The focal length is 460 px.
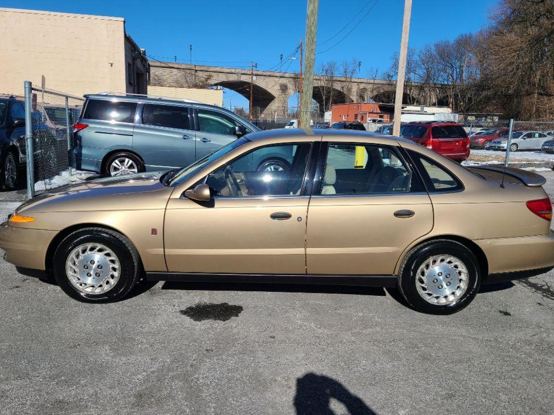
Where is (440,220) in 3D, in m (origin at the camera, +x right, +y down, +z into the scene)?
(1.36, 0.11, 3.80)

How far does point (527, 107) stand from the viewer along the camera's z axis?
111ft

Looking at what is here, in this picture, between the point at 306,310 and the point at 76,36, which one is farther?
the point at 76,36

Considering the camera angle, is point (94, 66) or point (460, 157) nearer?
point (460, 157)

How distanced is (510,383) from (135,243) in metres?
2.94

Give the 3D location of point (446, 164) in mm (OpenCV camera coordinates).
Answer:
(1477, -378, 4004)

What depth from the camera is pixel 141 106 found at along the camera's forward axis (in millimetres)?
8992

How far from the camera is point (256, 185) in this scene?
390 centimetres

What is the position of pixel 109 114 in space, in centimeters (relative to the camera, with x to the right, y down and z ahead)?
(-327, -180, 894)

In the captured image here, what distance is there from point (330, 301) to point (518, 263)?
1649 millimetres

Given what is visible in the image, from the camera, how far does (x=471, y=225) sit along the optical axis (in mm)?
3813

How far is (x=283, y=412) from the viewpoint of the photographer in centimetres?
260

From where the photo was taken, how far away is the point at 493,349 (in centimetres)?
340

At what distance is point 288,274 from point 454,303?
1.44 metres

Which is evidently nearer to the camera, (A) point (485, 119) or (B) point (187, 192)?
(B) point (187, 192)

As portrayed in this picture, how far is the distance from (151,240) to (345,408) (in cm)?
204

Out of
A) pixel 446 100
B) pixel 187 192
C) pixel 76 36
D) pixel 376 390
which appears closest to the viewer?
pixel 376 390

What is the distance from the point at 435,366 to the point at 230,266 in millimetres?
1743

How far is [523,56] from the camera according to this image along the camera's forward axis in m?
32.0

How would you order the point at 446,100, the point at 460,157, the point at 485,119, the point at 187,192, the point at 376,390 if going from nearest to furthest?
1. the point at 376,390
2. the point at 187,192
3. the point at 460,157
4. the point at 485,119
5. the point at 446,100

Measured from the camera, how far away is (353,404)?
2699 millimetres

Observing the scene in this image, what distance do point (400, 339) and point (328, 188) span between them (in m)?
1.33

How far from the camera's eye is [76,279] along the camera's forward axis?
3.89m
